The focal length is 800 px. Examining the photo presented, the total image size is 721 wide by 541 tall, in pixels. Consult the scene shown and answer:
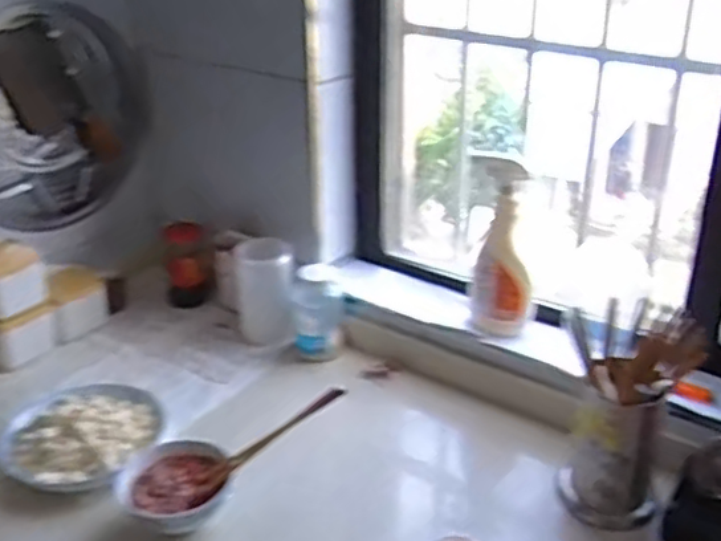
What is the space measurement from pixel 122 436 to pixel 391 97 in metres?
0.65

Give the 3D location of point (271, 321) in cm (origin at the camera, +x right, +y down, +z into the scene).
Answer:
(-13.7, 7.8, 125.1)

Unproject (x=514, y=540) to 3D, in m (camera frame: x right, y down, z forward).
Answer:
(0.311, 0.540, 1.611)

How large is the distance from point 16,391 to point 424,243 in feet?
2.27

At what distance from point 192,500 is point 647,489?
1.835ft

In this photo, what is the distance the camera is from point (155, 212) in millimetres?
1425

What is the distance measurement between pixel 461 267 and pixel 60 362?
0.67m

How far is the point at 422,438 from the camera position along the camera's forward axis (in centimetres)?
171.0

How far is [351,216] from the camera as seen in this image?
1.32 metres

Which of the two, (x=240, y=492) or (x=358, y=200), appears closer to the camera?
(x=240, y=492)

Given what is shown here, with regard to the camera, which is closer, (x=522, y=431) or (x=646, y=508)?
(x=646, y=508)

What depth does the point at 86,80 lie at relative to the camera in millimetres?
1311

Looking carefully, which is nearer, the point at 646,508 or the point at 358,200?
the point at 646,508

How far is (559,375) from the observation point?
1097 mm

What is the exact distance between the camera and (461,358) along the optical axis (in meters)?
1.17

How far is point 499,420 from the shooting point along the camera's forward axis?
1.17 m

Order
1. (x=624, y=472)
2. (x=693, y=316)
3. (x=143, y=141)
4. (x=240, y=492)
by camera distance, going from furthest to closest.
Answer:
(x=143, y=141) > (x=693, y=316) > (x=240, y=492) > (x=624, y=472)

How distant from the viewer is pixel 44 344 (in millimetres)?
1247

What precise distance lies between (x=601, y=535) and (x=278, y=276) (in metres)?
0.59

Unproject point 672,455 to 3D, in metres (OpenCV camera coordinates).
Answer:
(0.406, 0.240, 1.027)

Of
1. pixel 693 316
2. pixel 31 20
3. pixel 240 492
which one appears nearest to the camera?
pixel 240 492

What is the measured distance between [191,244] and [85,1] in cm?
41.5

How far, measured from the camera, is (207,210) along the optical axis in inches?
56.37
